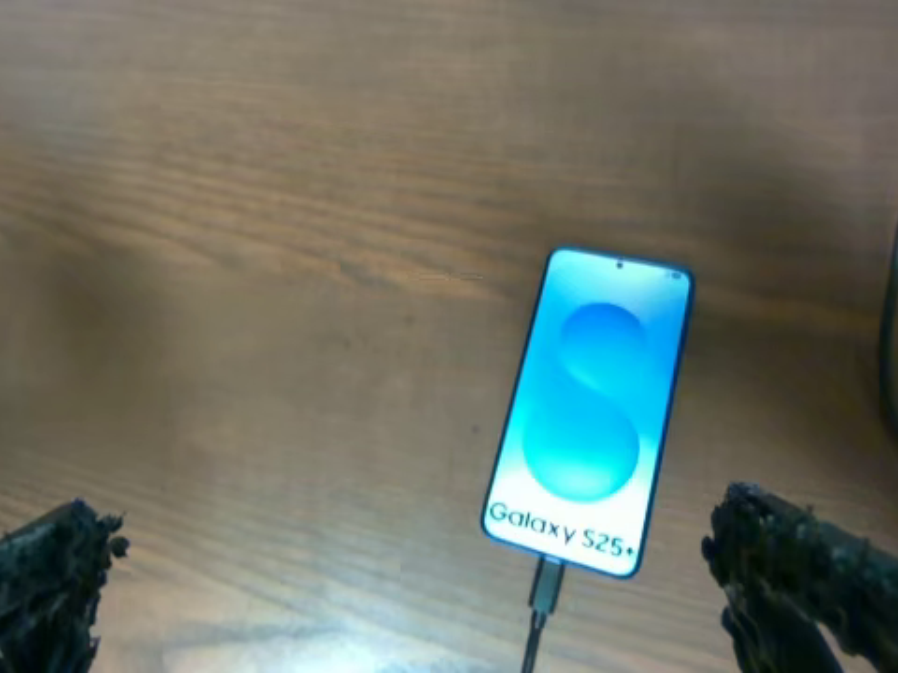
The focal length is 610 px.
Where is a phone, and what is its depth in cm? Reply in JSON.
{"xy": [569, 501], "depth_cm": 29.2}
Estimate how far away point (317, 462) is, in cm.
32.6
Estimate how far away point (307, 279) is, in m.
0.36
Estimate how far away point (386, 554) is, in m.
0.30
